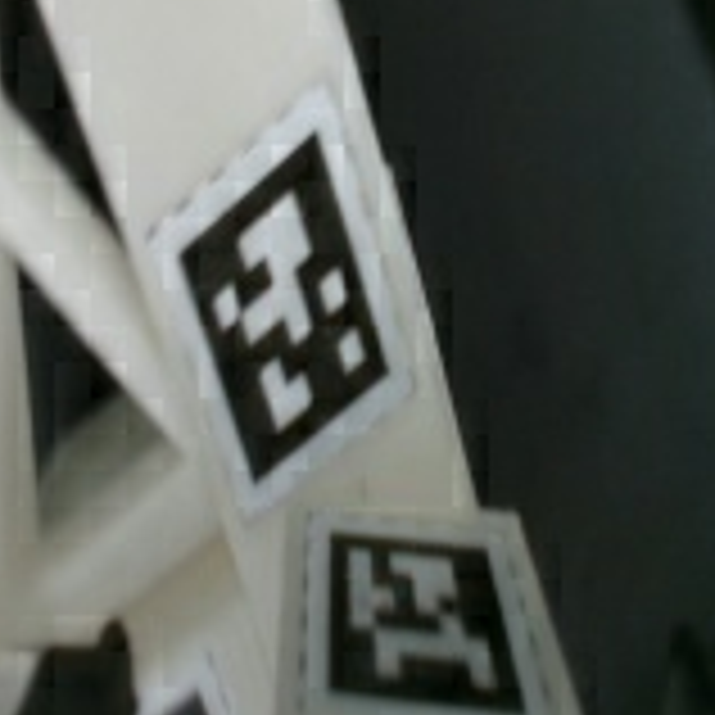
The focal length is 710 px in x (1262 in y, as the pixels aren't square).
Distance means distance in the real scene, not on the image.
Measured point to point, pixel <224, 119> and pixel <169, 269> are 1.3 centimeters apart.
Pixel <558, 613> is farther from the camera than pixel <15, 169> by 11.8 centimeters.
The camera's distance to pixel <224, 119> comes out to 8.7 centimeters.
